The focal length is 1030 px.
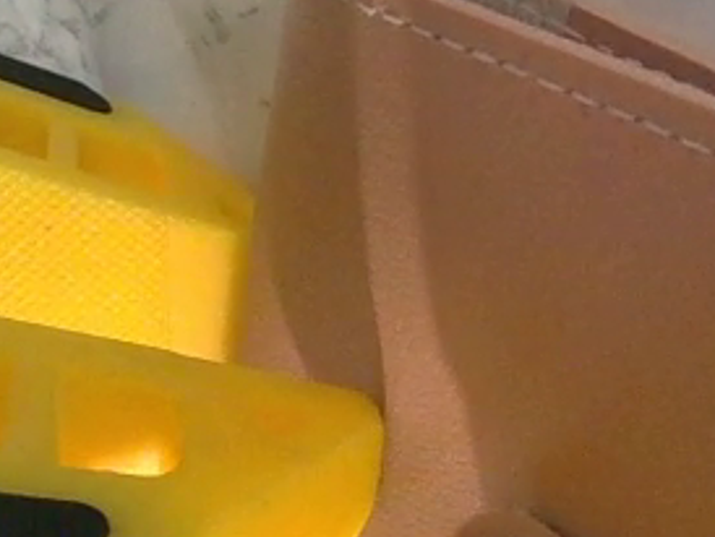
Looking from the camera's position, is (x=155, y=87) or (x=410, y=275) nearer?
(x=410, y=275)

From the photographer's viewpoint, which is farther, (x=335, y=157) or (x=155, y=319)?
(x=155, y=319)

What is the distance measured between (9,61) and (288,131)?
0.045 m

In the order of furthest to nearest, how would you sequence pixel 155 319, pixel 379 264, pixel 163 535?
pixel 155 319
pixel 379 264
pixel 163 535

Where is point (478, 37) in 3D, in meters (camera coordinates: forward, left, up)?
(0.083, -0.010, 0.019)

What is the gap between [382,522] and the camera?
10.3 centimetres

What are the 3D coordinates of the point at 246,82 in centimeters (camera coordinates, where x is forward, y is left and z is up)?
(12.4, 1.3, 2.3)

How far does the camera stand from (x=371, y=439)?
0.324 feet

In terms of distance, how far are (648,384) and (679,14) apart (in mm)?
32

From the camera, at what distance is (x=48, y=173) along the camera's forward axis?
11.2cm

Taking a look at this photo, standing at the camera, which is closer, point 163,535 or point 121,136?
point 163,535

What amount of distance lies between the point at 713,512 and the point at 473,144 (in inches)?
1.38

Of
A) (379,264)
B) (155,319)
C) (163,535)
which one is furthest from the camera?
(155,319)

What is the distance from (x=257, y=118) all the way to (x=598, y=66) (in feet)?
0.188

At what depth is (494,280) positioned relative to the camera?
87 mm

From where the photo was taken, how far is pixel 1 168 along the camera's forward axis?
10.8 centimetres

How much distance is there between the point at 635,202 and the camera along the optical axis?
0.252 feet

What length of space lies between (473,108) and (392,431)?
0.033 metres

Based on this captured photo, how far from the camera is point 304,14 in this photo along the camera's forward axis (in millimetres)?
95

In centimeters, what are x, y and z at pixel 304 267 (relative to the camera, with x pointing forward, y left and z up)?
(10.4, 0.5, 0.0)

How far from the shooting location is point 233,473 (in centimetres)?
8.4

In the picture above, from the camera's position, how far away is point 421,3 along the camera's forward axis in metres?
0.086

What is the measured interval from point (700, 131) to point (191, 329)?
6.8cm
